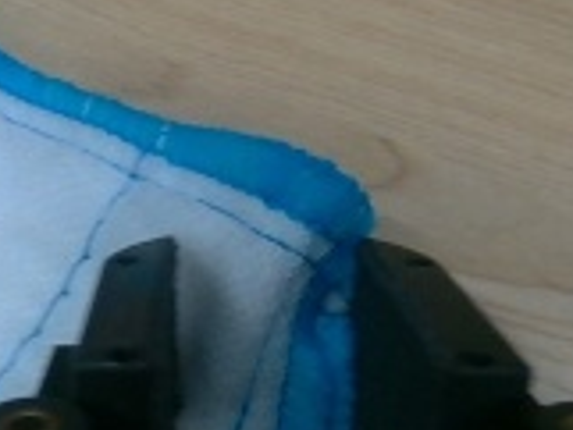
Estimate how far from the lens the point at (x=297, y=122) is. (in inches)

5.3 inches

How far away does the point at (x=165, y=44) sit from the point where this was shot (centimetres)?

14.1 centimetres

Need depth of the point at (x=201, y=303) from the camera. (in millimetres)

93 millimetres

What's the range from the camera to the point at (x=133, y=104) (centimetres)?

13.4 centimetres

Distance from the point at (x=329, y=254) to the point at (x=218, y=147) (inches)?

0.8 inches

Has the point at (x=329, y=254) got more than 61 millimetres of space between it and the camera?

yes

